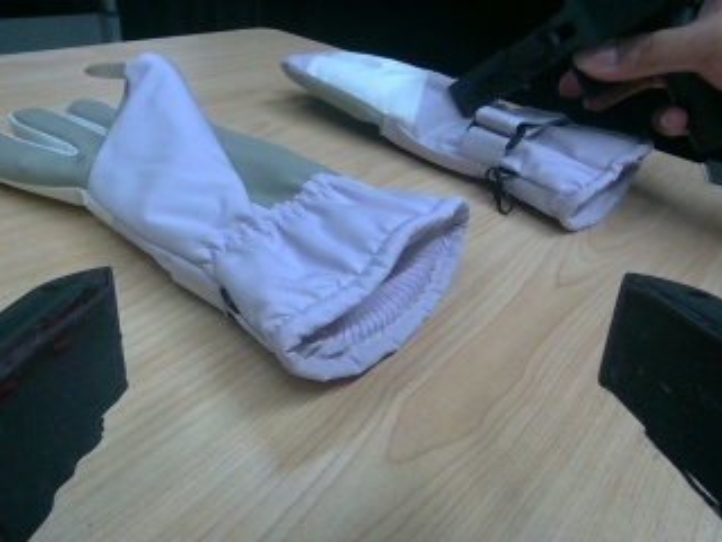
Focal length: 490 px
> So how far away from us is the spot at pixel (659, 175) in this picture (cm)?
The spot at pixel (659, 175) sits about 35.6cm away.
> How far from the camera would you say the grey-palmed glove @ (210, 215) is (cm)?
That's 17.8cm.
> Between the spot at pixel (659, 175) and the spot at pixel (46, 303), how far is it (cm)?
Straight line: 38.9cm.
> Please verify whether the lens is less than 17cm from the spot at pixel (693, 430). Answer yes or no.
yes
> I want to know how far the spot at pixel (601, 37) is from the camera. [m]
Around 0.255m.
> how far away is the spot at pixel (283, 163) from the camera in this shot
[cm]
Roughly 22.9cm from the viewpoint.
